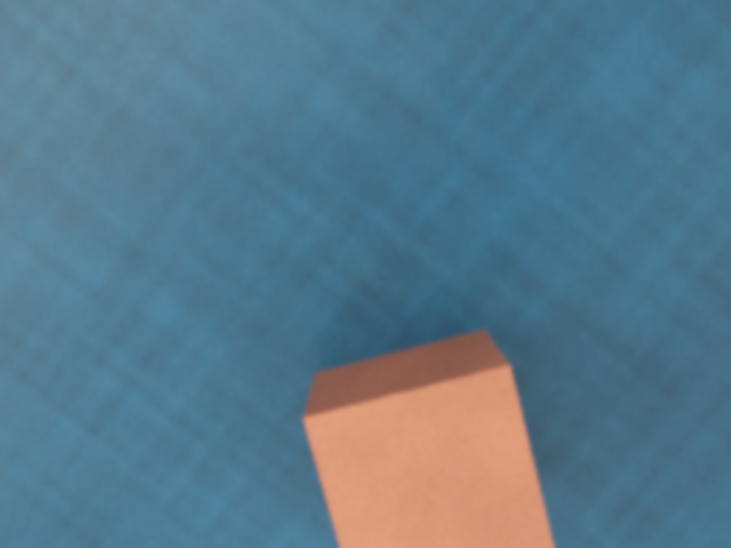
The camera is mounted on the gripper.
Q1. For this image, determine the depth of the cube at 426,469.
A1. Looks like 0.163 m.

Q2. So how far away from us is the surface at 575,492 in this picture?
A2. It's 0.200 m away.

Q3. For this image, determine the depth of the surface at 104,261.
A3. 0.195 m or so.

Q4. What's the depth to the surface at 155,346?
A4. The depth is 0.197 m.

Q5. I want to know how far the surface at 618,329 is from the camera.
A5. It's roughly 0.196 m from the lens.

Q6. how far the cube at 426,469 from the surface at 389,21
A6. ~0.086 m

